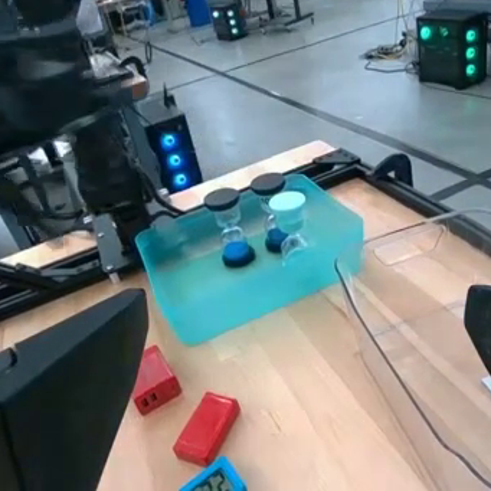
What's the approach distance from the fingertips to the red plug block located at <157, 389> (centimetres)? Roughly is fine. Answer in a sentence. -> The approach depth from the fingertips to the red plug block located at <157, 389> is about 28 centimetres.
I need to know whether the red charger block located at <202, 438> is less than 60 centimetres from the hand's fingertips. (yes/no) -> yes
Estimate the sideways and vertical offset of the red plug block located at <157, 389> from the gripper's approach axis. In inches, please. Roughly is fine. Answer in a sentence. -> The in-plane displacement from the gripper axis to the red plug block located at <157, 389> amounts to 5 inches to the left and 10 inches down.
